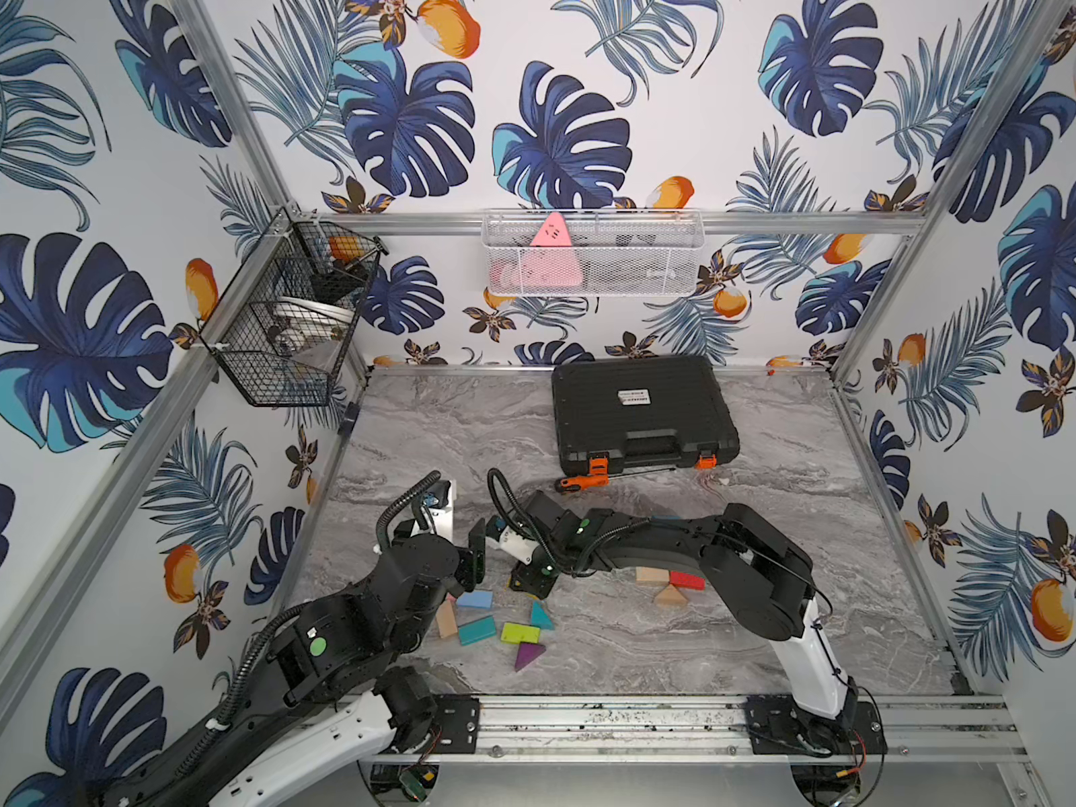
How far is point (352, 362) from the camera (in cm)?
121.0
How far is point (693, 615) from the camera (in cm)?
87.1
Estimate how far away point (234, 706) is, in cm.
43.4
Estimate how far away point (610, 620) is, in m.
0.866
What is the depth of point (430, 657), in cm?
82.7
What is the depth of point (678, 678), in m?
0.808
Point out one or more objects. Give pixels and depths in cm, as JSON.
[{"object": "natural wood triangle block", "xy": [666, 597], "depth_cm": 88.1}, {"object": "black corner bracket", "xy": [354, 408], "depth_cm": 116.3}, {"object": "purple triangle block", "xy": [527, 652], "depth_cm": 81.6}, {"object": "black wire basket", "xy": [278, 335], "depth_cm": 85.2}, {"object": "aluminium base rail", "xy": [512, 727], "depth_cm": 77.1}, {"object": "black plastic tool case", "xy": [617, 412], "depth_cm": 108.5}]
